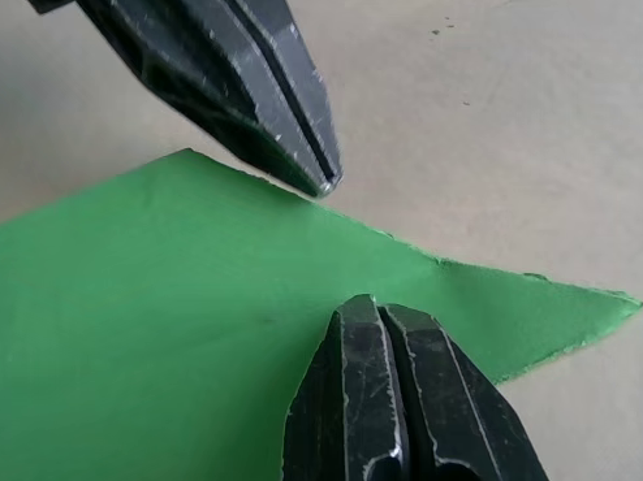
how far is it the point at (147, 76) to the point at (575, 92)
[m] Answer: 0.112 metres
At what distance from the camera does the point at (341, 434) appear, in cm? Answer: Close to 6.0 centimetres.
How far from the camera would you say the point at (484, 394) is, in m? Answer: Around 0.067 metres.
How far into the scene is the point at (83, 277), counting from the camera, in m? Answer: Maybe 0.116 metres.
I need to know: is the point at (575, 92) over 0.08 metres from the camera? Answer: yes
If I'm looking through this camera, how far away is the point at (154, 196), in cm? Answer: Its depth is about 12.5 centimetres.
